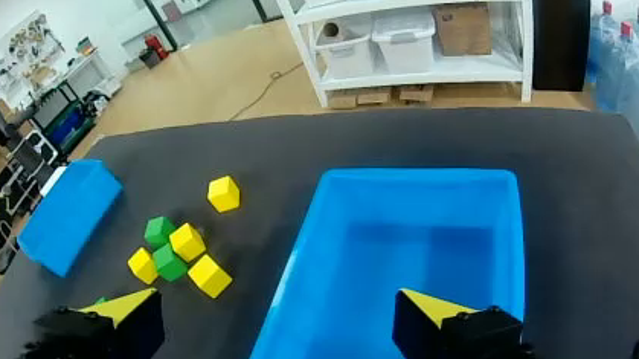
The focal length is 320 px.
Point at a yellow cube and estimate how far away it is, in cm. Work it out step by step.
Pixel: (206, 272)
Edge pixels: (195, 263), (221, 289)
Size in pixels = √((221 − 195)² + (289 − 263)²) = 37 px
True size ≈ 3.9 cm
Depth = focal length × true size ÷ size in pixels = 320 × 3.9 ÷ 37 = 33.7 cm
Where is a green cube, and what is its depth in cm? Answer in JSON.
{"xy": [168, 261], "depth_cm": 35.5}
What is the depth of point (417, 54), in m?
1.333
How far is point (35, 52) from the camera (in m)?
3.164
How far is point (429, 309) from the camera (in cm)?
9.3
